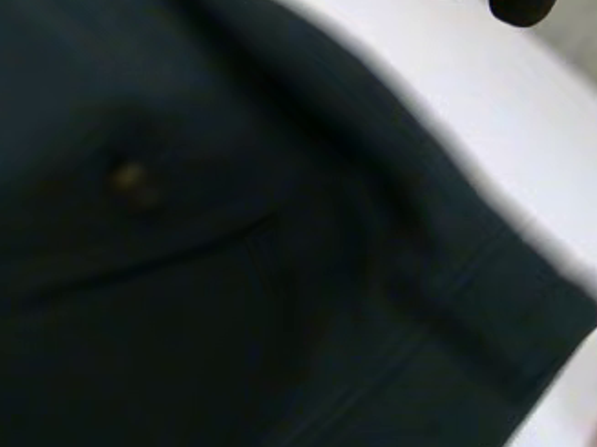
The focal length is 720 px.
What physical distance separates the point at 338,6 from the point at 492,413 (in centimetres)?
27.9

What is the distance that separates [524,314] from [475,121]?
16.5cm

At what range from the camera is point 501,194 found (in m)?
0.40

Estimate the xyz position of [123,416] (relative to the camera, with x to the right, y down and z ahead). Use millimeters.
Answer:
(-47, 52, 196)

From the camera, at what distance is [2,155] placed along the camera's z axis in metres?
0.21

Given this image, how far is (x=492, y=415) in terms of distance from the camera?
10.76 inches

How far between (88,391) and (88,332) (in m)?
0.02

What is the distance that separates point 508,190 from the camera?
0.41m

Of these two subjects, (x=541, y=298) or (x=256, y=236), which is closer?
(x=256, y=236)

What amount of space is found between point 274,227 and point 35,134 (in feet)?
0.28

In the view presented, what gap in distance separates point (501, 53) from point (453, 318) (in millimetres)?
356

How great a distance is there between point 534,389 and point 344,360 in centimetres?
10.2

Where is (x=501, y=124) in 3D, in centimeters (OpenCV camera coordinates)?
(12.9, -6.4, 46.9)

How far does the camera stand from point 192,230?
9.12 inches

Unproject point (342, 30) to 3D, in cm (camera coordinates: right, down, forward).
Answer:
(2.7, -11.8, 43.2)

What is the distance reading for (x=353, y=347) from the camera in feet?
0.78

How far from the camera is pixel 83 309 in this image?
19.3 cm

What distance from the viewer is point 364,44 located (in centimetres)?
43.6

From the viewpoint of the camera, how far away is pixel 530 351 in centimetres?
30.9
